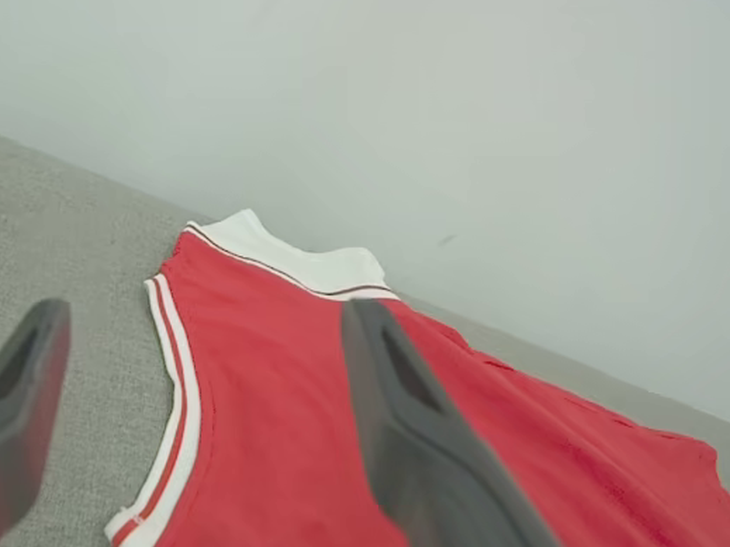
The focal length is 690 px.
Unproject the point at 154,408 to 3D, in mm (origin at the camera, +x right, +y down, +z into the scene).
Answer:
(-85, 56, 273)

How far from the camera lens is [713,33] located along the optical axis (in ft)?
2.148

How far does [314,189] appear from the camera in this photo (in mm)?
652

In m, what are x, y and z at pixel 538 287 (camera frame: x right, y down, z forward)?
(0.172, 0.013, 0.767)

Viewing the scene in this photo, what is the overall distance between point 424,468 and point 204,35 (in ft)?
1.769

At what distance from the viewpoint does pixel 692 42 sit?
2.151 feet

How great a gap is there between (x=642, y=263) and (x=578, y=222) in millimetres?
92

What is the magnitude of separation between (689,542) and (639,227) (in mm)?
411

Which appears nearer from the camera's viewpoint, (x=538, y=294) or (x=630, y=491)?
(x=630, y=491)

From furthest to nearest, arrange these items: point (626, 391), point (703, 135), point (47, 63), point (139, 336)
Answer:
point (703, 135), point (626, 391), point (47, 63), point (139, 336)

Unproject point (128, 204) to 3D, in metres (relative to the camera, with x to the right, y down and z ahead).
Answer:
(-0.147, -0.044, 0.412)

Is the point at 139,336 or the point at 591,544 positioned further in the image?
the point at 591,544

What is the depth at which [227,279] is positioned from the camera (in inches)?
14.75

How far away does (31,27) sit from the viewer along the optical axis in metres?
0.514

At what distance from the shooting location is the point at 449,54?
609 mm

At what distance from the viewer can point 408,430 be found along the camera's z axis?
0.081 metres

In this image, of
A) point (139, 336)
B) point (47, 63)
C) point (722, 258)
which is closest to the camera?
point (139, 336)

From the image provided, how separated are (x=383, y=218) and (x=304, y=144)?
113 mm

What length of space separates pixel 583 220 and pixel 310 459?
1.685 ft

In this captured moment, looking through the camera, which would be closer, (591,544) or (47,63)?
(591,544)

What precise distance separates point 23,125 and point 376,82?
0.314 metres

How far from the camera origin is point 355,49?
0.588m

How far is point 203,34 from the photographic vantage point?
550 millimetres
